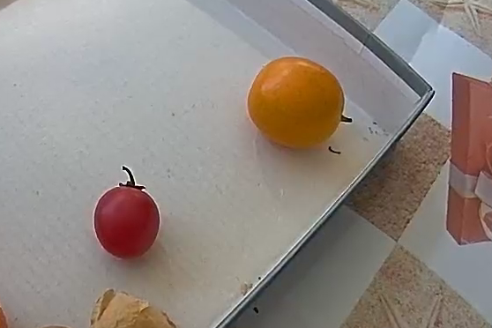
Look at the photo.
**What is the Euclidean distance between the shallow white tray seen at x=78, y=27 and the cherry tomato seen at x=126, y=214? (in mm)**
roughly 101 millimeters

**how wide is the cherry tomato seen at x=126, y=214, more than 50 millimeters? Reply YES or NO.**
NO

**Depth to the cherry tomato seen at x=126, y=214, please. (in mm)**
roughly 174 millimeters

